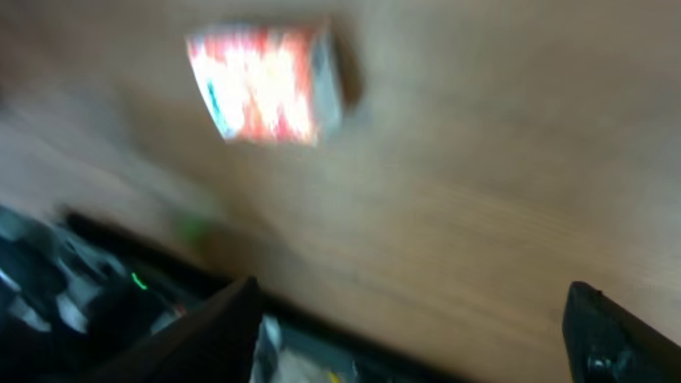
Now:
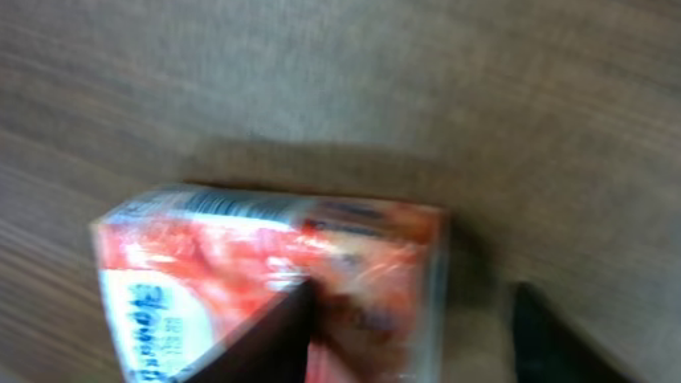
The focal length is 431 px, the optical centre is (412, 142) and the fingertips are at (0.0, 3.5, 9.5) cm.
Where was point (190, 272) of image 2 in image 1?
[223, 58]
